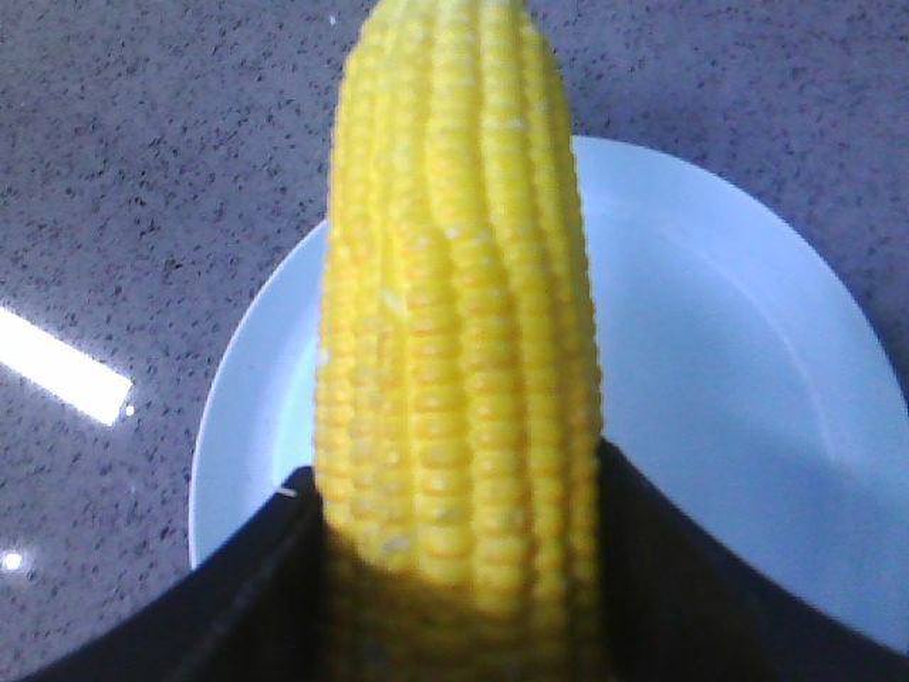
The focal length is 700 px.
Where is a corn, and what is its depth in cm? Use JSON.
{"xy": [455, 327], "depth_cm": 9.2}
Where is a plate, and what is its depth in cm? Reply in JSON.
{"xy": [739, 385], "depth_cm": 18.3}
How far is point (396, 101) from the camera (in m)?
0.105
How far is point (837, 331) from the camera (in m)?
0.169
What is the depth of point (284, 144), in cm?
25.5
